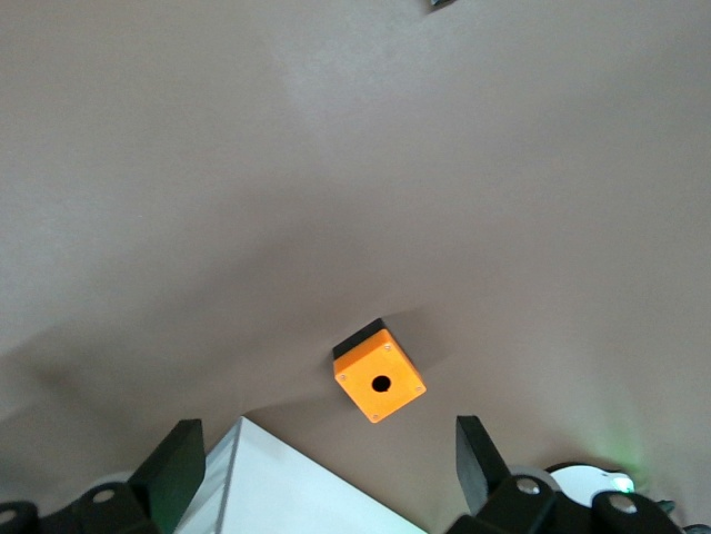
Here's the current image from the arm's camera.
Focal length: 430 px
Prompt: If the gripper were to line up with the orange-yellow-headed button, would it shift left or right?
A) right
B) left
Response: A

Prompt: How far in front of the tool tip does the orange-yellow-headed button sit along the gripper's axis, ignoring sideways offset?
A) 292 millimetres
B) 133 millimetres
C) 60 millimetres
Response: A

